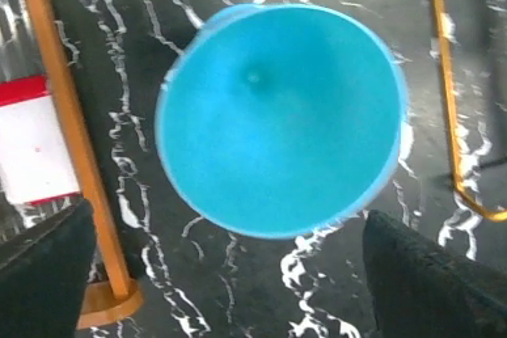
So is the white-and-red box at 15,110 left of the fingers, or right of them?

It's left for the white-and-red box at 15,110.

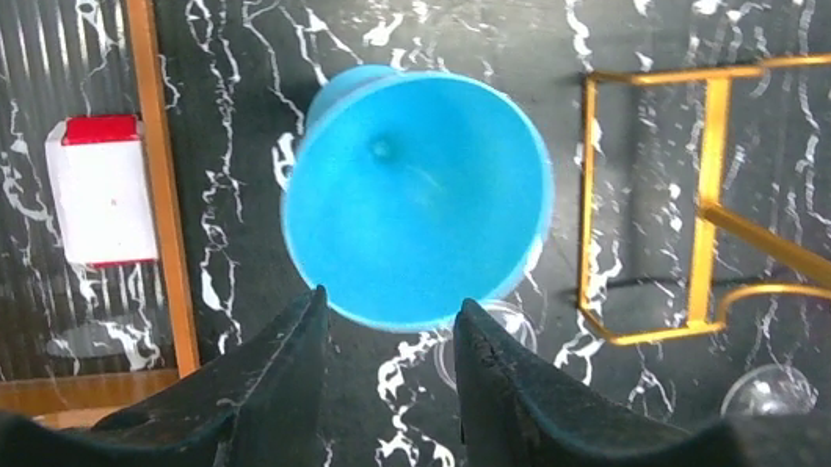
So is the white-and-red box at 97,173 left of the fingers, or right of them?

It's left for the white-and-red box at 97,173.

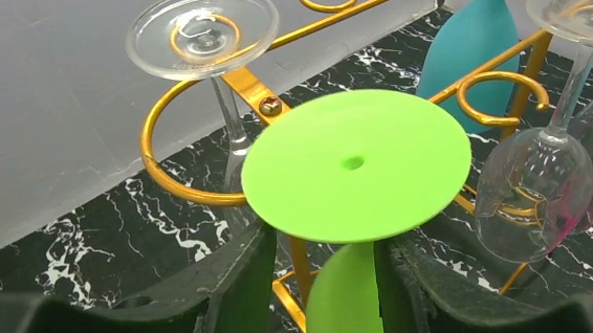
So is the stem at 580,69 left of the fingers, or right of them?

It's right for the stem at 580,69.

